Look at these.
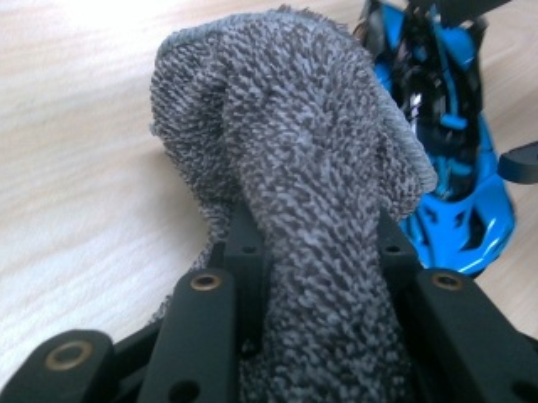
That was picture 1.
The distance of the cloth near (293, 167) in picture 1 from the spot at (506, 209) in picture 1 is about 12.6 centimetres.
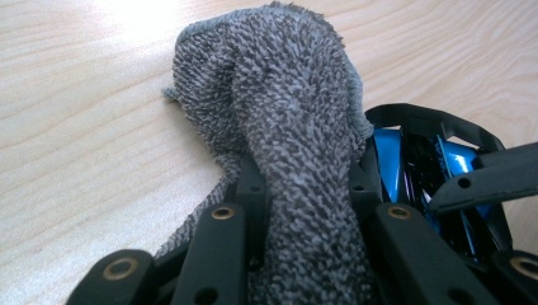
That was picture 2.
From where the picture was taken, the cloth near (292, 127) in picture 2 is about 6.7 centimetres away.
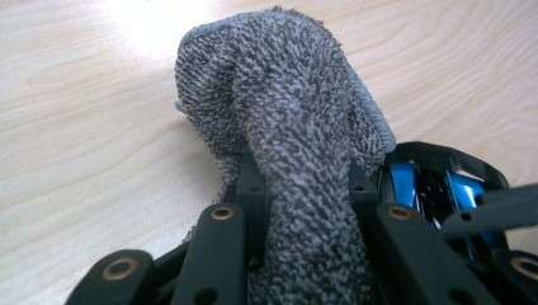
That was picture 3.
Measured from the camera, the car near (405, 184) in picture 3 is 11.8 centimetres away.
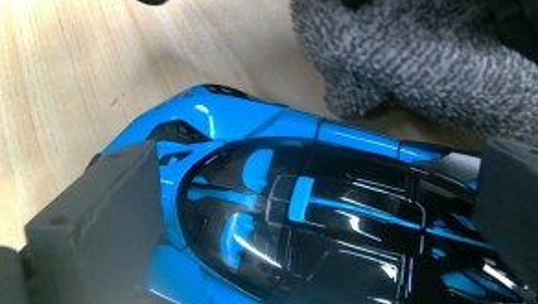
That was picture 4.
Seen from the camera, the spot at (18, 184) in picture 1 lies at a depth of 13.0 centimetres.
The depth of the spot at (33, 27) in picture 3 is 15.2 centimetres.
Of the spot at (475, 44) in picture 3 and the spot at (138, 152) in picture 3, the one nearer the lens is the spot at (138, 152) in picture 3.
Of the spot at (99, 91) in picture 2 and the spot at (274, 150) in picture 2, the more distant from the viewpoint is the spot at (99, 91) in picture 2.
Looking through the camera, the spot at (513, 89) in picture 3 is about 23.5 centimetres away.
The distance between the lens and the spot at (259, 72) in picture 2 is 7.5 centimetres.
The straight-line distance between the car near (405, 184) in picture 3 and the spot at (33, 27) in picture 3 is 21.0 centimetres.
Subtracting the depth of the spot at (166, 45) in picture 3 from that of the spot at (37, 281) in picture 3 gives -6.7 centimetres.
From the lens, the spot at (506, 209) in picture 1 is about 15.2 centimetres away.
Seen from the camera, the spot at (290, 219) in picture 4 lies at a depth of 10.2 centimetres.
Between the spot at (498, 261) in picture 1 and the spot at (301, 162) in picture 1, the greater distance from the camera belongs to the spot at (498, 261) in picture 1.
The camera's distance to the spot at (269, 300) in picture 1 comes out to 6.6 centimetres.
